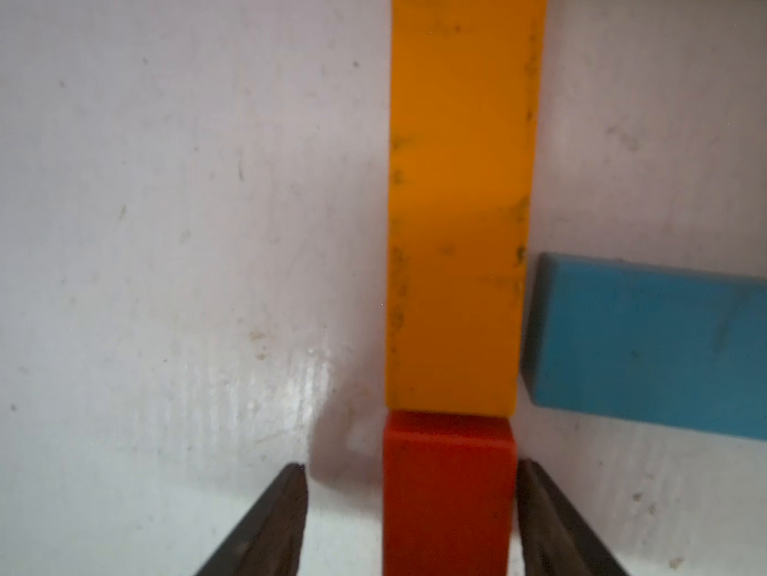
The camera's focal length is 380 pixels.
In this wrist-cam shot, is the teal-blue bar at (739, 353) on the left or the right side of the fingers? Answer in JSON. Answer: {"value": "right"}
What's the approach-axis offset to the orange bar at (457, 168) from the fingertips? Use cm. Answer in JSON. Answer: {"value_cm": 1.2}
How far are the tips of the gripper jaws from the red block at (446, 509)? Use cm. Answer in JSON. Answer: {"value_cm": 1.2}
